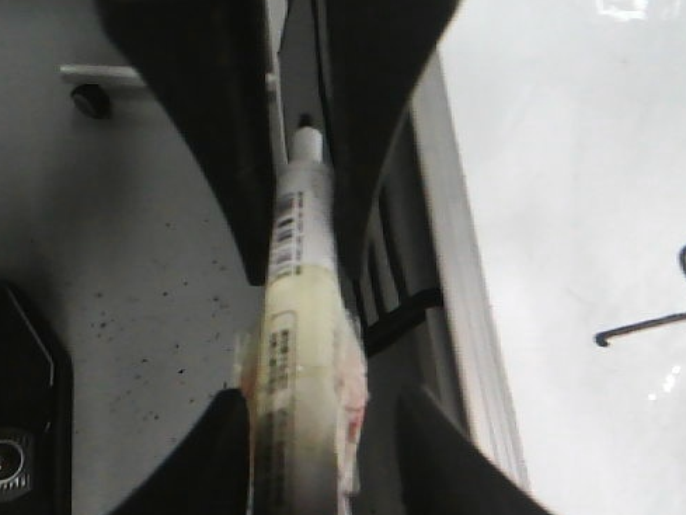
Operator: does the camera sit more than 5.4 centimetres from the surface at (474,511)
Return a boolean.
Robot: true
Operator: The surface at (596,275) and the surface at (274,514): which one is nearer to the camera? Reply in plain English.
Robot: the surface at (274,514)
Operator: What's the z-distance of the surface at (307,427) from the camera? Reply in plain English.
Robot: 10 centimetres from the camera.
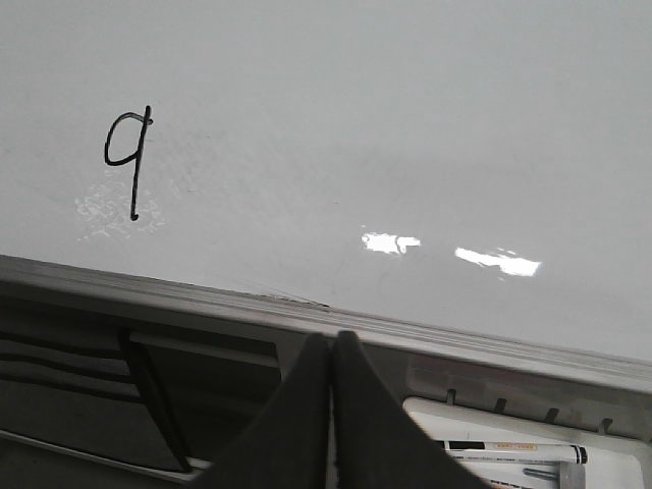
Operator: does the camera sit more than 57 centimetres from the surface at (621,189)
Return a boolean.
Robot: false
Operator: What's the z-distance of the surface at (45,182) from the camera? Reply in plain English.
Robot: 37 centimetres from the camera.
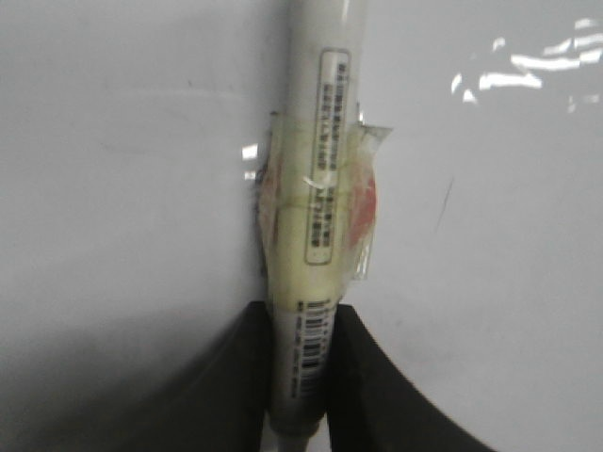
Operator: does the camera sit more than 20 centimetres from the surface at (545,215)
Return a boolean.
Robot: false
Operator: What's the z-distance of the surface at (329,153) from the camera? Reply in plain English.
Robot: 9 centimetres from the camera.
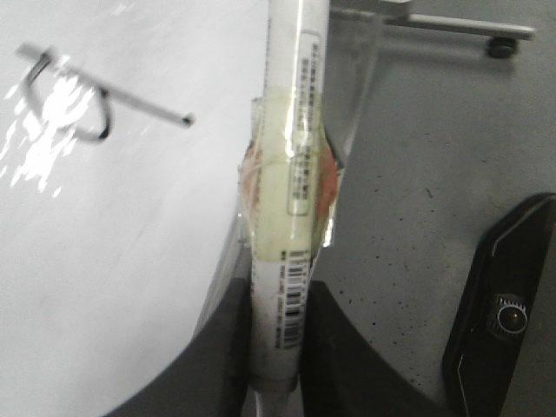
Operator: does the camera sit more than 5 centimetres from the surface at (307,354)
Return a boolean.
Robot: true
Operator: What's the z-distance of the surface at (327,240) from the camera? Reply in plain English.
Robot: 12 centimetres from the camera.
